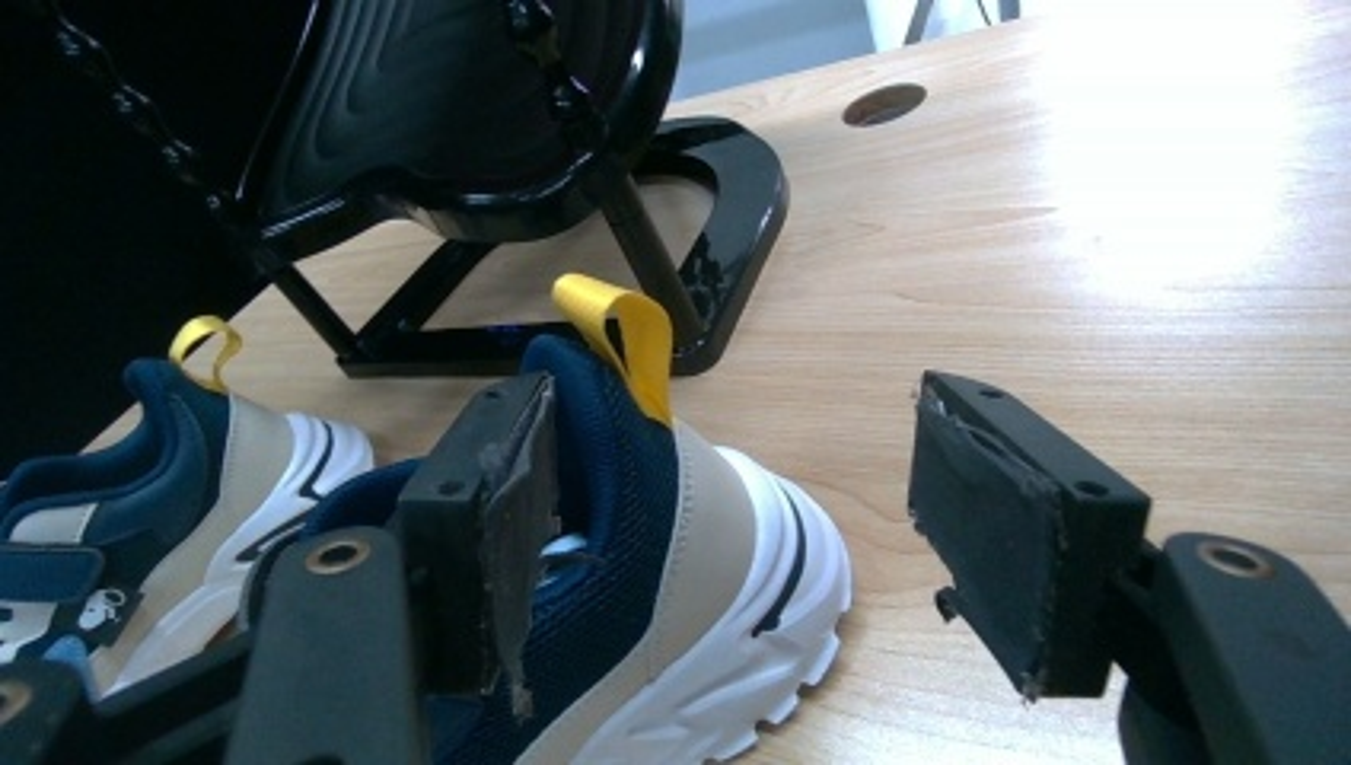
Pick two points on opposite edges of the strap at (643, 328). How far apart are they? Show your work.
True size: about 1.7 cm
Edges: (605, 359), (665, 311)
Size in the image = sqrt((665 - 605)^2 + (359 - 311)^2) = 77 px
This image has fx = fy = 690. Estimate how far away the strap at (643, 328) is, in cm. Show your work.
Distance from the camera = focal length * true size / size in the image = 690 * 1.7 / 77 = 15.2 cm
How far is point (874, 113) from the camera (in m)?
0.412
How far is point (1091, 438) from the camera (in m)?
0.206
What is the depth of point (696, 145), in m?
0.446
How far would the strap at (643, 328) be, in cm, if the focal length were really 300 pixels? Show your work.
Distance from the camera = focal length * true size / size in the image = 300 * 1.7 / 77 = 6.6 cm
